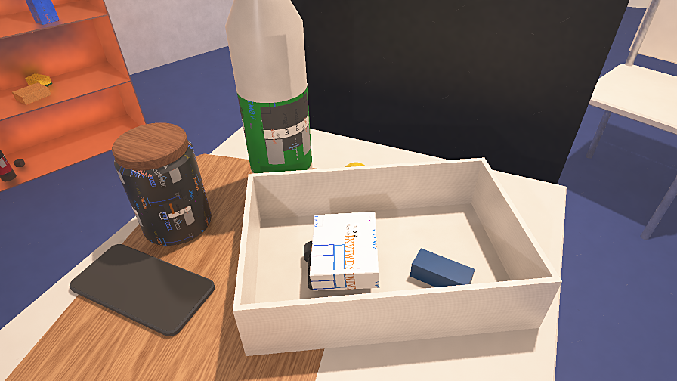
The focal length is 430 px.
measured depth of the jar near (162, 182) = 47.3 centimeters
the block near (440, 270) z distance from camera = 46.9 centimeters
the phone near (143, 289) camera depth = 47.6 centimeters
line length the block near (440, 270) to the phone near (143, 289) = 33.0 centimeters
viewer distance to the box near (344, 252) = 45.1 centimeters
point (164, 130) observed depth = 50.0 centimeters
